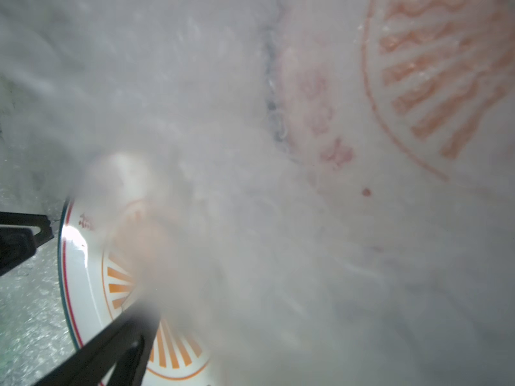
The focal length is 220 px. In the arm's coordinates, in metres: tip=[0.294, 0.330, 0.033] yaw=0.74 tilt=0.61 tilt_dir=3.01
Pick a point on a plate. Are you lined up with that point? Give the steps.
Plate: at (98, 284)
Going straight down, the gripper lands at: (282, 290)
Error right in the picture ≈ -0.144 m
Error up in the picture ≈ -0.019 m, after correcting for the viewing angle (in raw pixels, the point is above the landing spot)
Picture right, in the arm's axes = (cos(yaw), sin(yaw)) = (cos(0.74), sin(0.74)) = (0.738, 0.674)
Picture up, in the arm's axes = (-sin(yaw), cos(yaw)) = (-0.674, 0.738)
Move = error right * picture right + error up * picture up = -0.144 * (0.738, 0.674) + (-0.019) * (-0.674, 0.738) = (-0.093, -0.111) m
New position = tip + move = (0.294, 0.330) + (-0.093, -0.111) = (0.201, 0.219) m
Length of the move = sqrt((-0.093)^2 + (-0.111)^2) = 0.145 m
Lined up (within 0.02 m)? 0.145 >= 0.02, so no
